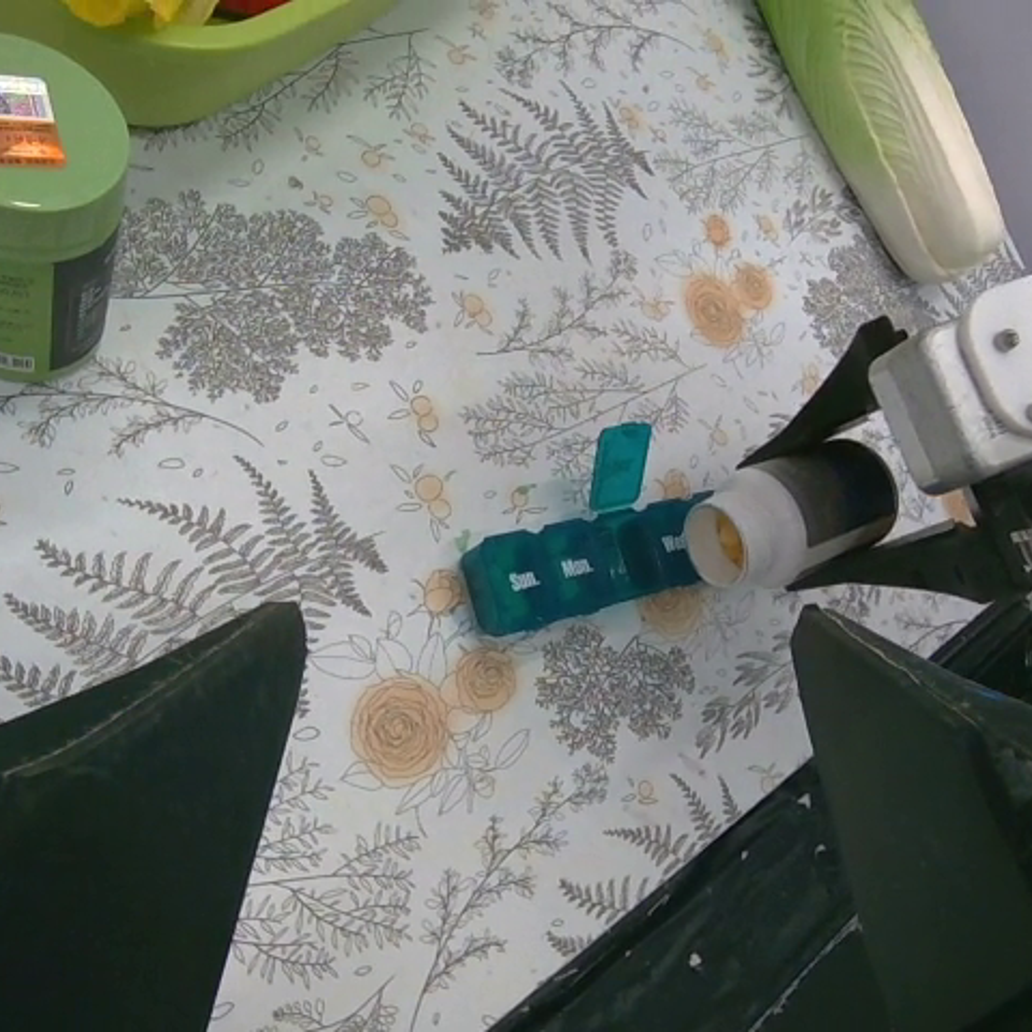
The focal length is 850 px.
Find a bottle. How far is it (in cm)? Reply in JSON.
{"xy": [785, 514], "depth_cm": 32.1}
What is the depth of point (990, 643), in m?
0.526
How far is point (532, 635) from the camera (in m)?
0.360
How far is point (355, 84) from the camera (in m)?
0.386
